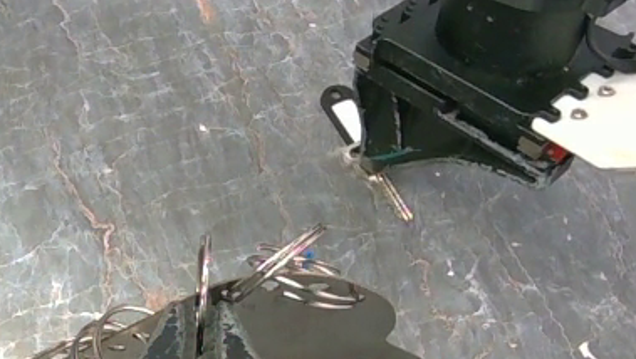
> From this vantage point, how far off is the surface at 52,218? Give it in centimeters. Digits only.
34.7
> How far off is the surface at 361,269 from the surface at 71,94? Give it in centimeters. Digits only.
18.3
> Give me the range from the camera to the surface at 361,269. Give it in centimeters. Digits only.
37.3
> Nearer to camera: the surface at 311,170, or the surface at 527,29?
surface at 527,29
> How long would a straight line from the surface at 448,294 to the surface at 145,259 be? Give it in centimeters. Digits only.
15.4
